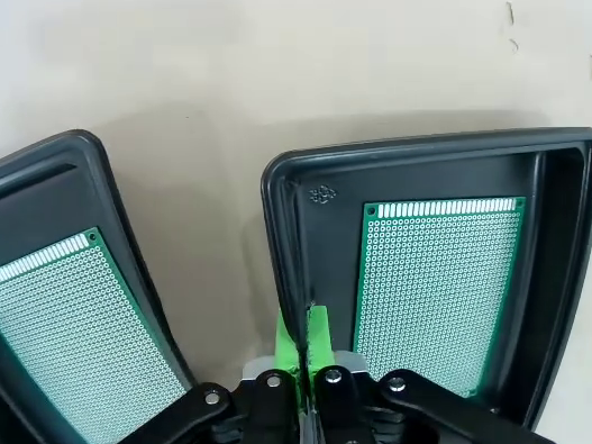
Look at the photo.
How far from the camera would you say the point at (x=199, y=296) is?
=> The depth is 161 mm.
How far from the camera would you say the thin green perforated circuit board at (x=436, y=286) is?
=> The depth is 162 mm.
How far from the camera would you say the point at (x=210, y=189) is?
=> The depth is 147 mm.
